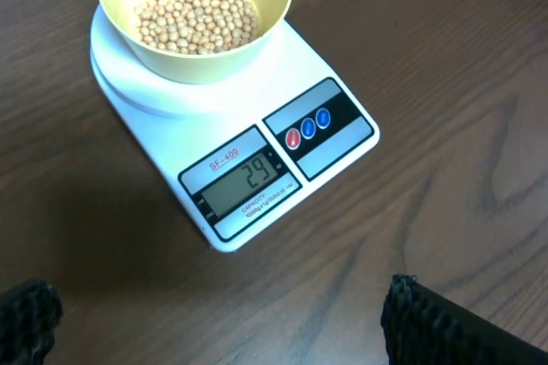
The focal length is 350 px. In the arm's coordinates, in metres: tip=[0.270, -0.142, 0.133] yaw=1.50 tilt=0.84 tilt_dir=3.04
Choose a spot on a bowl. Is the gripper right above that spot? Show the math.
Bowl: at (184, 69)
Where the gripper would land: (212, 311)
Error right in the image ≈ -0.021 m
Error up in the image ≈ 0.134 m
Image right, in the arm's axes = (cos(yaw), sin(yaw)) = (cos(1.50), sin(1.50)) = (0.071, 0.997)
Image up, in the arm's axes = (-sin(yaw), cos(yaw)) = (-0.997, 0.071)
Move = error right · image right + error up · image up = -0.021 · (0.071, 0.997) + 0.134 · (-0.997, 0.071) = (-0.135, -0.011) m
New position = tip + move = (0.270, -0.142) + (-0.135, -0.011) = (0.135, -0.153) m
Length of the move = √((-0.135)² + (-0.011)²) = 0.135 m
Lined up (within 0.02 m)? 0.135 ≥ 0.02, so no
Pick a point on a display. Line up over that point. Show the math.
Display: at (254, 174)
Where the gripper would land: (212, 311)
Error right in the image ≈ 0.026 m
Error up in the image ≈ 0.087 m
Image right, in the arm's axes = (cos(yaw), sin(yaw)) = (cos(1.50), sin(1.50)) = (0.071, 0.997)
Image up, in the arm's axes = (-sin(yaw), cos(yaw)) = (-0.997, 0.071)
Move = error right · image right + error up · image up = 0.026 · (0.071, 0.997) + 0.087 · (-0.997, 0.071) = (-0.085, 0.032) m
New position = tip + move = (0.270, -0.142) + (-0.085, 0.032) = (0.185, -0.110) m
Length of the move = √((-0.085)² + 0.032²) = 0.091 m
Lined up to begin with (within 0.02 m)? 0.091 ≥ 0.02, so no
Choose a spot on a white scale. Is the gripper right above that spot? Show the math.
White scale: at (248, 139)
Where the gripper would land: (212, 311)
Error right in the image ≈ 0.023 m
Error up in the image ≈ 0.112 m
Image right, in the arm's axes = (cos(yaw), sin(yaw)) = (cos(1.50), sin(1.50)) = (0.071, 0.997)
Image up, in the arm's axes = (-sin(yaw), cos(yaw)) = (-0.997, 0.071)
Move = error right · image right + error up · image up = 0.023 · (0.071, 0.997) + 0.112 · (-0.997, 0.071) = (-0.110, 0.031) m
New position = tip + move = (0.270, -0.142) + (-0.110, 0.031) = (0.160, -0.111) m
Length of the move = √((-0.110)² + 0.031²) = 0.114 m
Lined up (within 0.02 m)? 0.114 ≥ 0.02, so no
